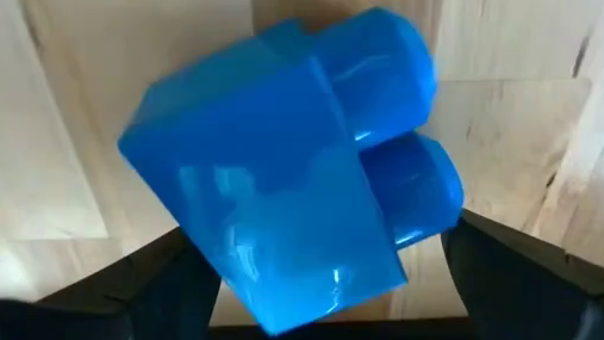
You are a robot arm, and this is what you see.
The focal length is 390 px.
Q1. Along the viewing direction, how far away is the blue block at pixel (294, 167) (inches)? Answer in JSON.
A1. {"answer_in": 3}

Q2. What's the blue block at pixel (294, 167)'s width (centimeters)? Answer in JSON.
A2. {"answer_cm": 5}

